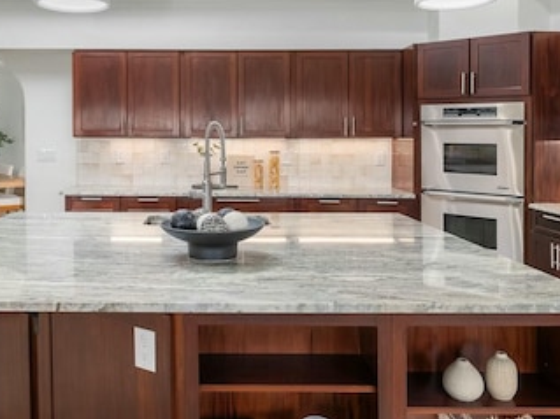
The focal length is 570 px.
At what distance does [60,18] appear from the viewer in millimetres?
5478

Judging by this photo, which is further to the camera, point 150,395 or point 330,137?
point 330,137

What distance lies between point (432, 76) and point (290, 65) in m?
1.32

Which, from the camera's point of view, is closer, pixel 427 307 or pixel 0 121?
pixel 427 307

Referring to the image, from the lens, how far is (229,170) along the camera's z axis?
562 centimetres

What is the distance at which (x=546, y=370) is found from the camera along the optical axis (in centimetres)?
196

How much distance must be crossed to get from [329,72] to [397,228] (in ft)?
8.42

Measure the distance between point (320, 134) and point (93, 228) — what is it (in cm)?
269

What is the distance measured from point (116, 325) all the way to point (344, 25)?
4.20 m

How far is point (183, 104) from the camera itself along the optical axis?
17.5 feet

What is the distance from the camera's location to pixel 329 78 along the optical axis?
5242mm

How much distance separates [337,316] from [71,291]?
847 millimetres

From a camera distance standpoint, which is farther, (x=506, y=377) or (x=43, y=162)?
(x=43, y=162)

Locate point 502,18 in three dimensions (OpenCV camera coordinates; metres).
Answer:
(1.89, -1.62, 4.61)

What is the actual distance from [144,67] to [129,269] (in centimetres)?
355

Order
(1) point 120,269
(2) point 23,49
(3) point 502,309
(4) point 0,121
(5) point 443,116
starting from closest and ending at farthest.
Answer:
(3) point 502,309 → (1) point 120,269 → (5) point 443,116 → (2) point 23,49 → (4) point 0,121

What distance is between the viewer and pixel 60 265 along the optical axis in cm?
227

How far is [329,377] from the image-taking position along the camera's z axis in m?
1.90

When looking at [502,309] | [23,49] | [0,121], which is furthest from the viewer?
[0,121]

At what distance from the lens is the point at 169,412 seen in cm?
189

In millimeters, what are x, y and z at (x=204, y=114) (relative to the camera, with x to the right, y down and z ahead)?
(-695, -894, 5324)

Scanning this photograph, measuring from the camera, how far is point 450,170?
4683 mm

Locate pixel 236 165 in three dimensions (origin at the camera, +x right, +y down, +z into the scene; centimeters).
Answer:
(-42, -44, 562)
